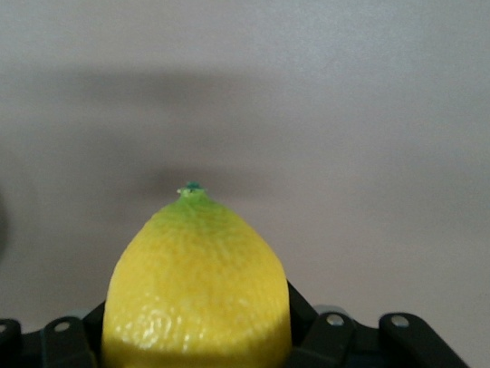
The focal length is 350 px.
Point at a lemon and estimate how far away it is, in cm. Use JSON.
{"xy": [198, 291], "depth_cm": 9.4}
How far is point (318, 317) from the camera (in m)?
0.109
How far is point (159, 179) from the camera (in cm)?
34.8
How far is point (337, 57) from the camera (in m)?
0.309
